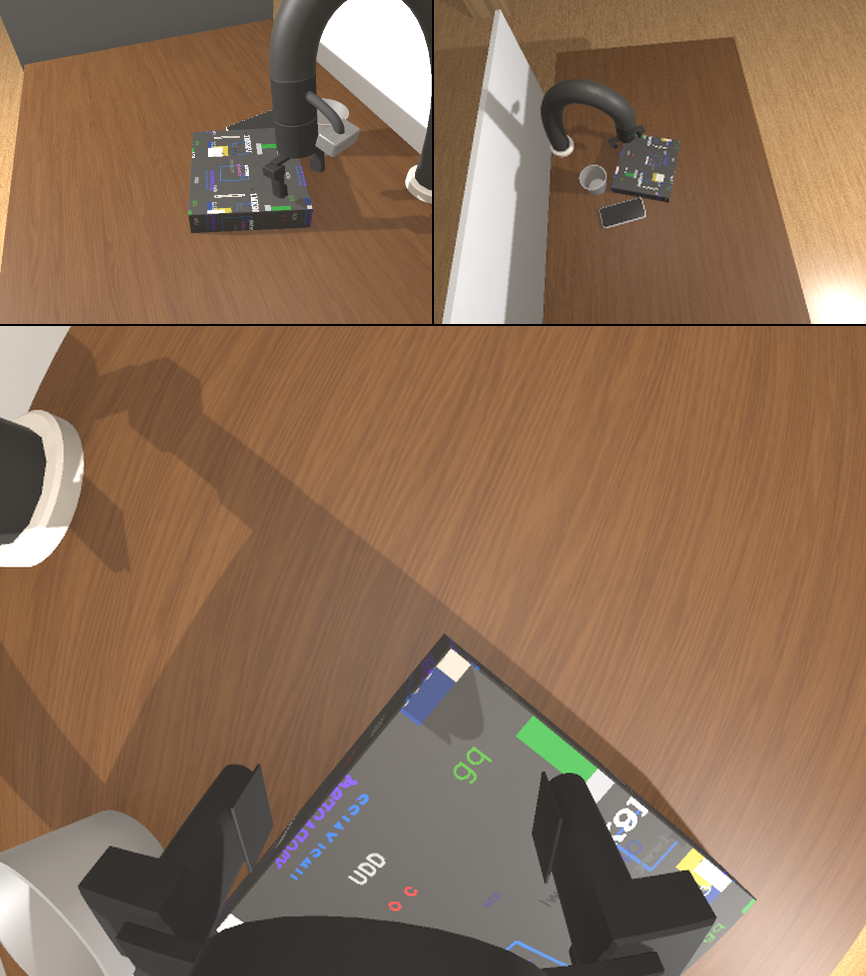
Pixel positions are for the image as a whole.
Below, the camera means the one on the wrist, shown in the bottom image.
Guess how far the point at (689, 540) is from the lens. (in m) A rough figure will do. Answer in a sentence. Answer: The point at (689, 540) has a depth from the camera of 0.18 m.
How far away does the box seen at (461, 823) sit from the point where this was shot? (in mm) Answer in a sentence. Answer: Along the camera's viewing axis, the box seen at (461, 823) is 145 mm out.
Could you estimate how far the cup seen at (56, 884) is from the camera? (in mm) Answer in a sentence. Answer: From where the picture was taken, the cup seen at (56, 884) is about 115 mm away.
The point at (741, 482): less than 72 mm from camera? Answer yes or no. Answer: No
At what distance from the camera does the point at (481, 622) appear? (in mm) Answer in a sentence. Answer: The depth of the point at (481, 622) is 185 mm.
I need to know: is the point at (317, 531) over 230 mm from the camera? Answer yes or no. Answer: No
